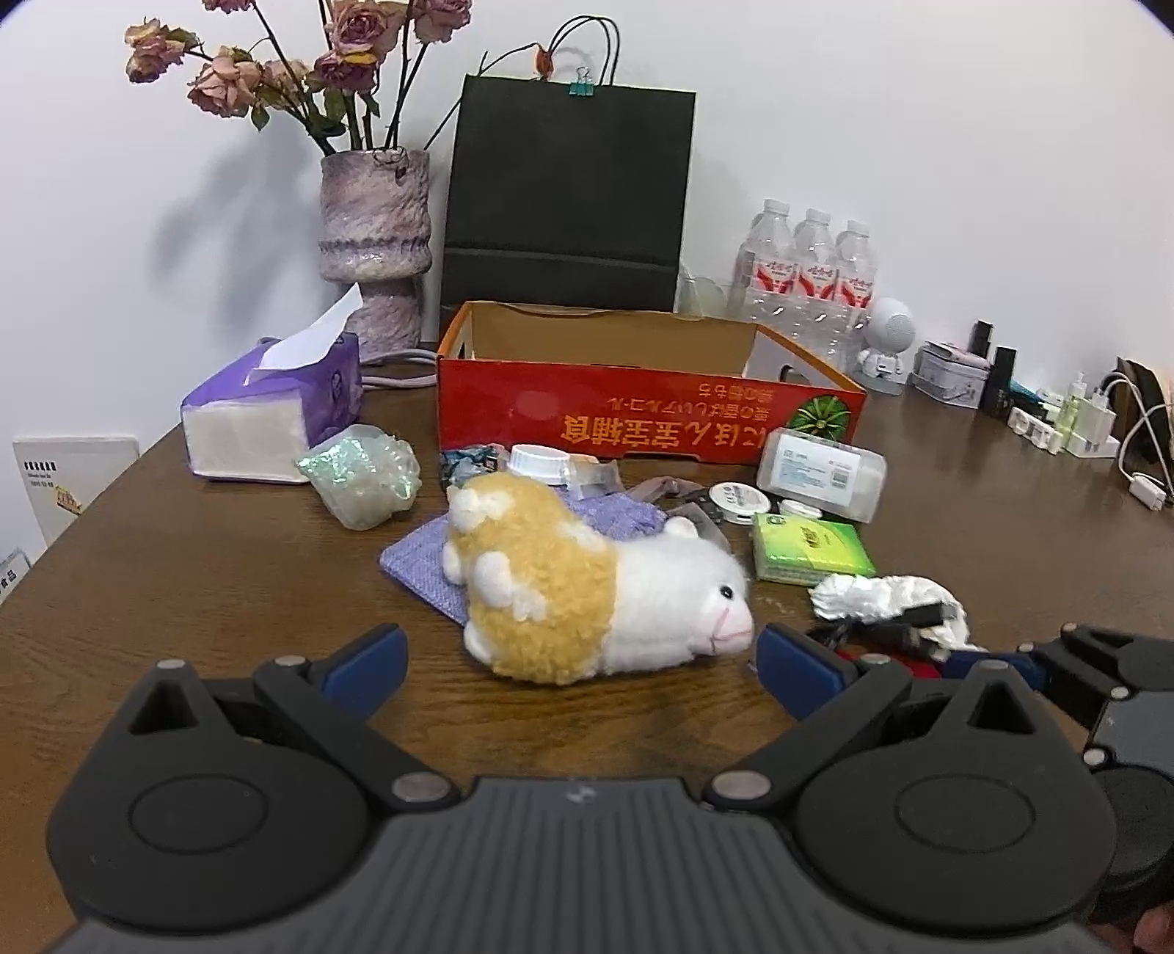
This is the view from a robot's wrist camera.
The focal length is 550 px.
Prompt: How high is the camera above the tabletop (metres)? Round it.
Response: 0.18m

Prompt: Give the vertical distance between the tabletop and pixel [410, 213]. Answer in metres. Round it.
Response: 0.17m

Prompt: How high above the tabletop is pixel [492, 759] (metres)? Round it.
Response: 0.00m

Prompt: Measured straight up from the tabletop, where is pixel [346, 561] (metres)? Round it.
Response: 0.00m

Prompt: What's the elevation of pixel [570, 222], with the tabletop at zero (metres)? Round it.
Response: 0.16m

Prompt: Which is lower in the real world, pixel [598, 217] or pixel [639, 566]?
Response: pixel [639, 566]

